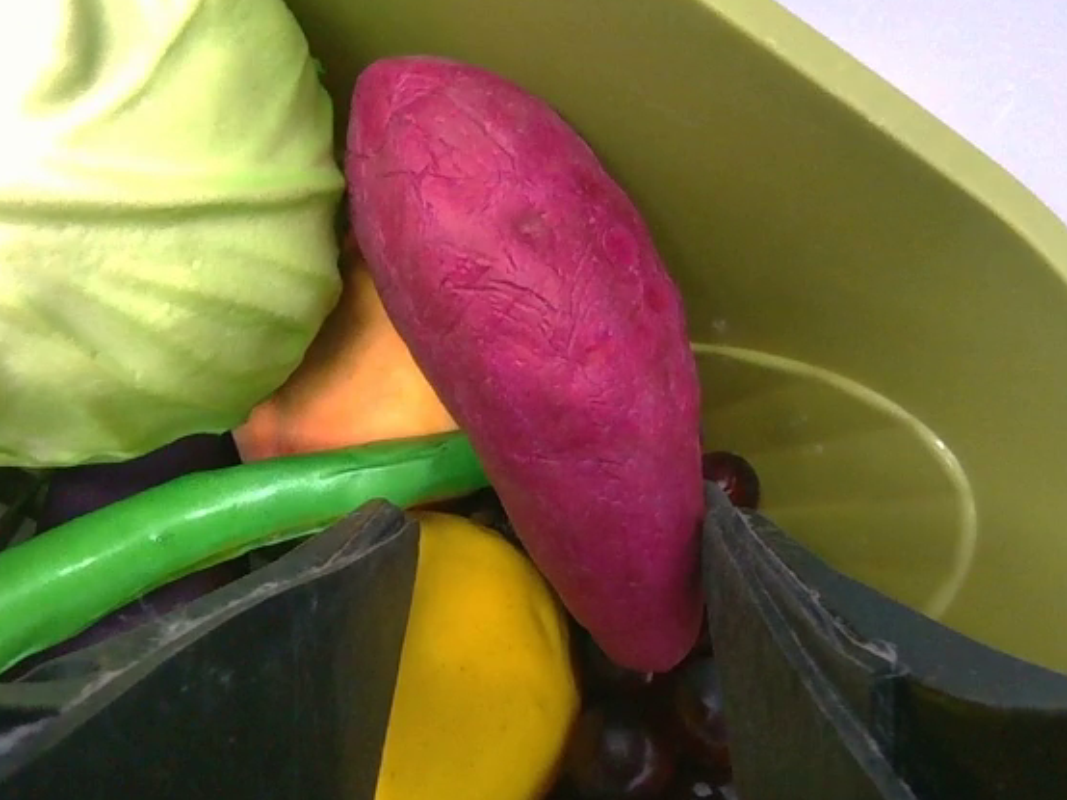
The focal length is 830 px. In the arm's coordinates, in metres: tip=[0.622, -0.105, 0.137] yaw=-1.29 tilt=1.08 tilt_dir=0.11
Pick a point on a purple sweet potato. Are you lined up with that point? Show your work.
Purple sweet potato: at (549, 342)
Going straight down, the gripper lands at: (555, 516)
Error right in the image ~ -0.010 m
Error up in the image ~ 0.025 m
Image right, in the arm's axes = (cos(yaw), sin(yaw)) = (cos(-1.29), sin(-1.29)) = (0.277, -0.961)
Image up, in the arm's axes = (-sin(yaw), cos(yaw)) = (0.961, 0.277)
Move = error right * image right + error up * image up = -0.010 * (0.277, -0.961) + 0.025 * (0.961, 0.277) = (0.021, 0.017) m
New position = tip + move = (0.622, -0.105) + (0.021, 0.017) = (0.643, -0.088) m
Distance to move = sqrt(0.021**2 + 0.017**2) = 0.027 m
Lined up (within 0.02 m)? 0.027 >= 0.02, so no
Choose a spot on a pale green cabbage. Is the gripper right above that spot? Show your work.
Pale green cabbage: at (29, 187)
Going straight down, the gripper lands at: (555, 516)
Error right in the image ~ -0.077 m
Error up in the image ~ 0.035 m
Image right, in the arm's axes = (cos(yaw), sin(yaw)) = (cos(-1.29), sin(-1.29)) = (0.277, -0.961)
Image up, in the arm's axes = (-sin(yaw), cos(yaw)) = (0.961, 0.277)
Move = error right * image right + error up * image up = -0.077 * (0.277, -0.961) + 0.035 * (0.961, 0.277) = (0.012, 0.084) m
New position = tip + move = (0.622, -0.105) + (0.012, 0.084) = (0.634, -0.021) m
Distance to move = sqrt(0.012**2 + 0.084**2) = 0.085 m
Lined up (within 0.02 m)? 0.085 >= 0.02, so no
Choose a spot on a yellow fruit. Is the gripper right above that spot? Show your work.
Yellow fruit: at (472, 700)
Going straight down, the gripper lands at: (555, 516)
Error right in the image ~ -0.013 m
Error up in the image ~ -0.033 m
Image right, in the arm's axes = (cos(yaw), sin(yaw)) = (cos(-1.29), sin(-1.29)) = (0.277, -0.961)
Image up, in the arm's axes = (-sin(yaw), cos(yaw)) = (0.961, 0.277)
Move = error right * image right + error up * image up = -0.013 * (0.277, -0.961) + (-0.033) * (0.961, 0.277) = (-0.035, 0.003) m
New position = tip + move = (0.622, -0.105) + (-0.035, 0.003) = (0.587, -0.102) m
Distance to move = sqrt((-0.035)**2 + 0.003**2) = 0.035 m
Lined up (within 0.02 m)? 0.035 >= 0.02, so no
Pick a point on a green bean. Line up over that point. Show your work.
Green bean: at (124, 554)
Going straight down, the gripper lands at: (555, 516)
Error right in the image ~ -0.073 m
Error up in the image ~ -0.007 m
Image right, in the arm's axes = (cos(yaw), sin(yaw)) = (cos(-1.29), sin(-1.29)) = (0.277, -0.961)
Image up, in the arm's axes = (-sin(yaw), cos(yaw)) = (0.961, 0.277)
Move = error right * image right + error up * image up = -0.073 * (0.277, -0.961) + (-0.007) * (0.961, 0.277) = (-0.027, 0.068) m
New position = tip + move = (0.622, -0.105) + (-0.027, 0.068) = (0.595, -0.037) m
Distance to move = sqrt((-0.027)**2 + 0.068**2) = 0.073 m
Already lined up (within 0.02 m)? 0.073 >= 0.02, so no
